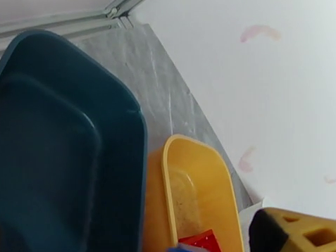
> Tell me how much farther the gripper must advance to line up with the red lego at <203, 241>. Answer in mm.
127 mm
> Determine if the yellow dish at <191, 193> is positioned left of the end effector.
no
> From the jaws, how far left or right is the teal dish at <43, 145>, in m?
0.082 m left
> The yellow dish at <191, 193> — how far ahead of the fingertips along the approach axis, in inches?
9.3 in
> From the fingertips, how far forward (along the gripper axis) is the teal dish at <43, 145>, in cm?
16.1 cm
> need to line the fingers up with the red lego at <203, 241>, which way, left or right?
right
